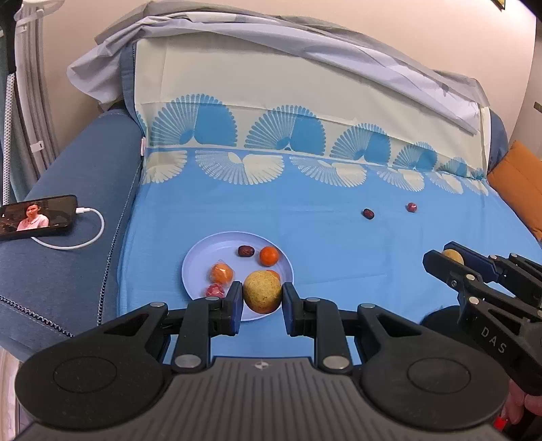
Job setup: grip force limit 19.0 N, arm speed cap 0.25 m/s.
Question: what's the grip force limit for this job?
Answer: The grip force limit is 19.0 N.

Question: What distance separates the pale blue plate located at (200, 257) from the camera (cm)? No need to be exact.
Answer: From where the picture was taken, the pale blue plate located at (200, 257) is about 47 centimeters away.

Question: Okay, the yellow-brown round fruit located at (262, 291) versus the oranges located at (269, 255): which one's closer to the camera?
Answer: Depth-wise, of the yellow-brown round fruit located at (262, 291) and the oranges located at (269, 255), the nearer is the yellow-brown round fruit.

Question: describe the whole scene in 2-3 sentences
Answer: A black two-fingered gripper holds a round yellow-brown item in front of a blue surface with a fan-shaped pattern along its far side. Behind the held item is a pale plate with several small round items on it. Part of another black gripper shows at the right, and a dark device with a screen and a white cable is at the left.

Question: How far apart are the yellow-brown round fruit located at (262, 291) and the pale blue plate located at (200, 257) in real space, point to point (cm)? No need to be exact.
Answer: The estimated distance from the pale blue plate located at (200, 257) to the yellow-brown round fruit located at (262, 291) is 36 centimeters.

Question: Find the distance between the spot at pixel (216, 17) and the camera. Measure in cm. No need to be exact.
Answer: The z-distance from the camera to the spot at pixel (216, 17) is 55 centimeters.

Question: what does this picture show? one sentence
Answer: A robot gripper is holding a small round item over a blue patterned surface, with a plate of other small items behind it.

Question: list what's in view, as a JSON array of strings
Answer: ["black gripper", "round yellow-brown item", "pale plate", "small round items", "blue surface with fan pattern", "second black gripper", "dark device with screen", "white cable", "orange cushion-like object"]

